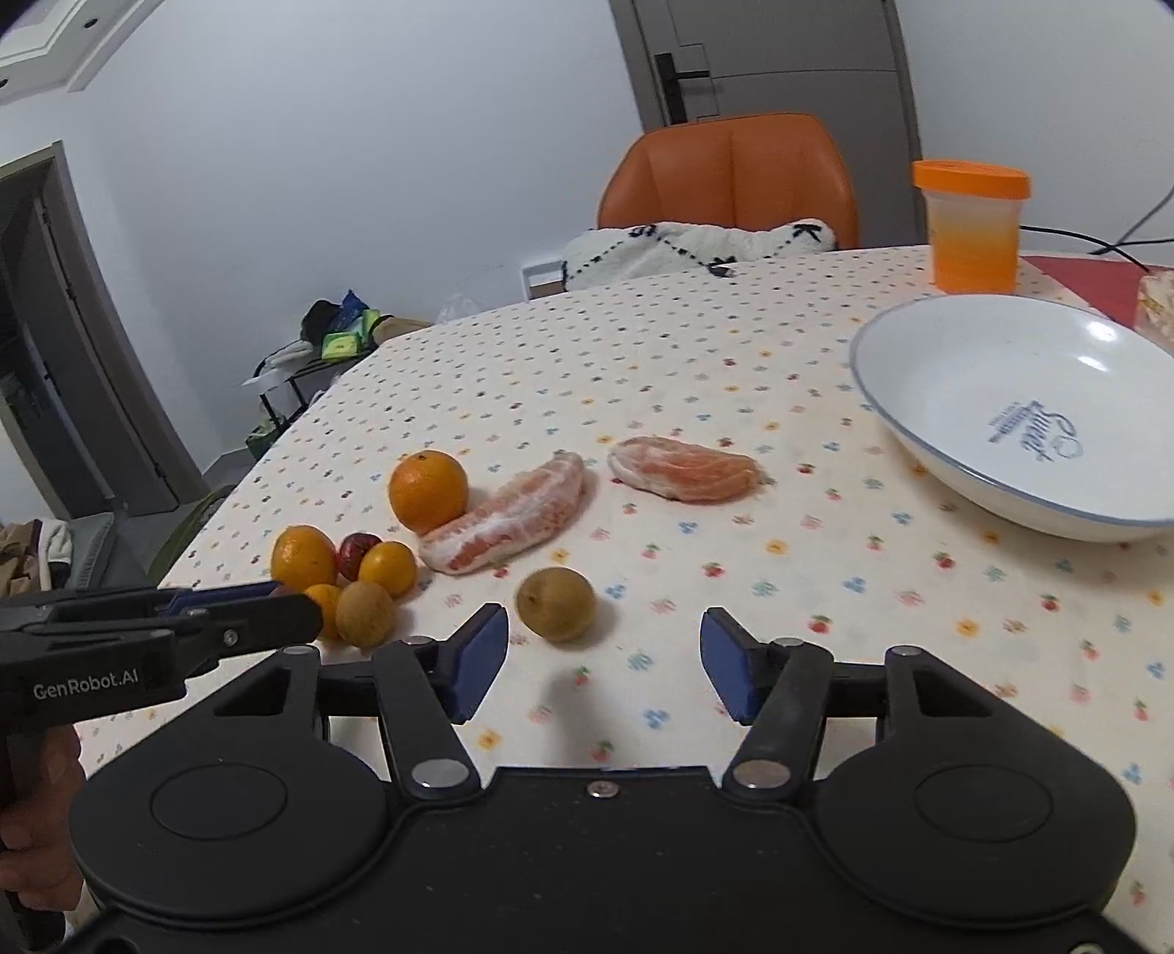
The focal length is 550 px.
> Please work out how wide the brownish-green fruit @ (556, 601) is. In centimeters, please. Spell it out.
three centimetres
> Along the viewing direction, how far away is the white bowl @ (1037, 409)? In centimeters, please. Spell it out.
twenty-one centimetres
> How long would a straight line from the white bowl @ (1037, 409) to the brownish-green fruit @ (556, 601) be? In centimeters, please. Spell it out.
twenty-five centimetres
